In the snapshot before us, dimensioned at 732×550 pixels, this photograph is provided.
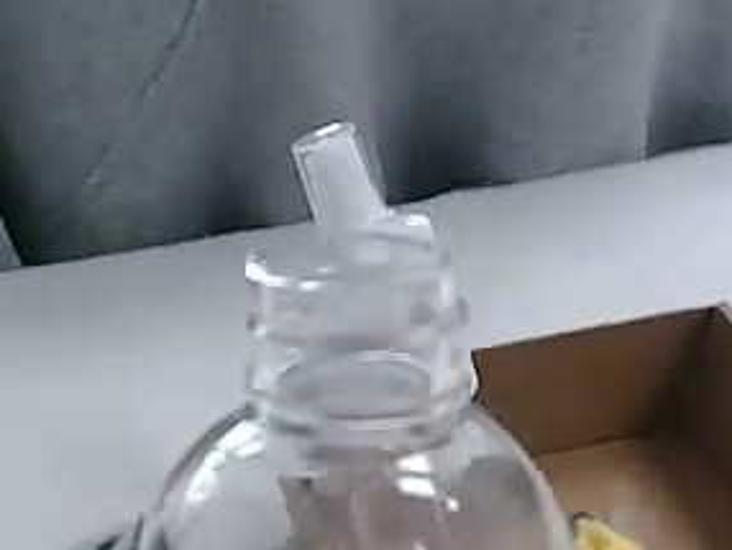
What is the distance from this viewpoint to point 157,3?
0.511 meters

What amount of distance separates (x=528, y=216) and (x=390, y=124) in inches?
3.63

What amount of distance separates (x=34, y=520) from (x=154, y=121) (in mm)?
221

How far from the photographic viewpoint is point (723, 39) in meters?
0.584

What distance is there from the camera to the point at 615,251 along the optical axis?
1.622ft

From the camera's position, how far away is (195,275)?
0.503 m

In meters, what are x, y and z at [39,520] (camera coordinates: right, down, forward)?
(-0.112, 0.084, 0.388)

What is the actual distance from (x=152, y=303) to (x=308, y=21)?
14.9 centimetres

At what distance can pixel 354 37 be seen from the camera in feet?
1.778

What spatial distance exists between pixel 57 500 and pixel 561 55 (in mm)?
323

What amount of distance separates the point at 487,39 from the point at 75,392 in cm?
25.9

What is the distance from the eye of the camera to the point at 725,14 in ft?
1.895

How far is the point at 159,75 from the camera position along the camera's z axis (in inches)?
20.87

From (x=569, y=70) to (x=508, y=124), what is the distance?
0.038 meters

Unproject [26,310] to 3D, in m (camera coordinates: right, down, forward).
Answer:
(-0.147, 0.016, 0.493)

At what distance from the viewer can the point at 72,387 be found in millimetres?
447

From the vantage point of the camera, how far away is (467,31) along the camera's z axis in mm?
553

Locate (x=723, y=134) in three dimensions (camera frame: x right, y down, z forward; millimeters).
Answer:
(180, -71, 603)
